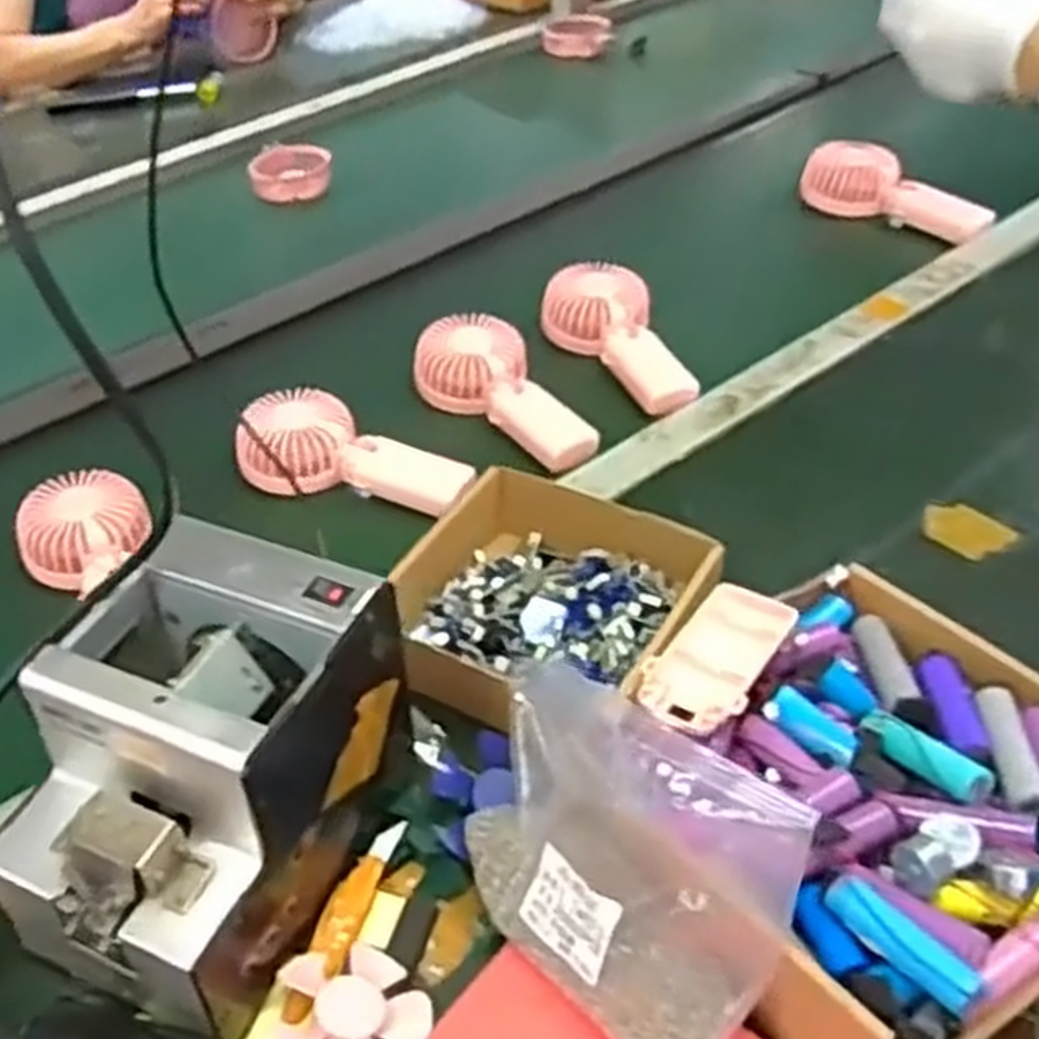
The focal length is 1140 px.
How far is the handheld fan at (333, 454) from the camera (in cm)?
84.6
